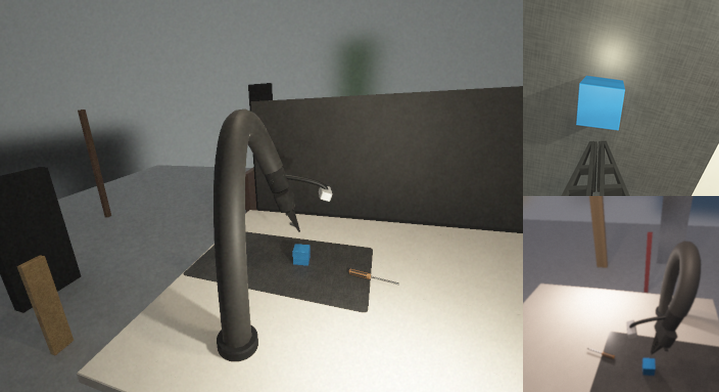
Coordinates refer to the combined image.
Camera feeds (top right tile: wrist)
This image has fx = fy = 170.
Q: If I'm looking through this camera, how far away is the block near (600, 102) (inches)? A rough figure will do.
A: Along the camera's viewing axis, the block near (600, 102) is 7 inches out.
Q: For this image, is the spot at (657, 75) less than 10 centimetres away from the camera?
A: no
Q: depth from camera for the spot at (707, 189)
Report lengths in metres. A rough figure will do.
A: From the viewpoint of this photo, the spot at (707, 189) is 0.28 metres away.
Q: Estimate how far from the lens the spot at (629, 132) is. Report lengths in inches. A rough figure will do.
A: Measured from the camera, the spot at (629, 132) is 10 inches away.
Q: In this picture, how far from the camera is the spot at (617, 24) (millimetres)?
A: Along the camera's viewing axis, the spot at (617, 24) is 205 millimetres out.
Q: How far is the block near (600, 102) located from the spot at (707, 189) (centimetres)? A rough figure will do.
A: Measured point to point, the block near (600, 102) and the spot at (707, 189) are 24 centimetres apart.
